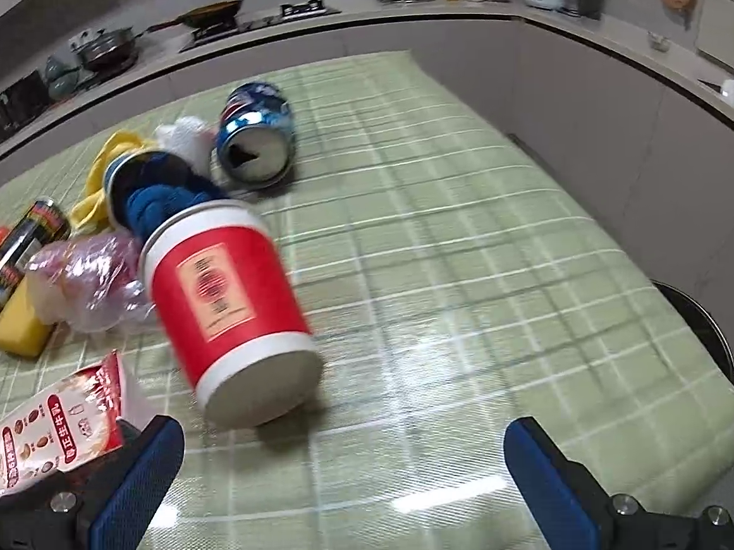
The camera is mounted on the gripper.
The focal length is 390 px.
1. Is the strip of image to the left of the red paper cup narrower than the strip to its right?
Yes.
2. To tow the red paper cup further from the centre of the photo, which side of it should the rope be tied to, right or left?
Left.
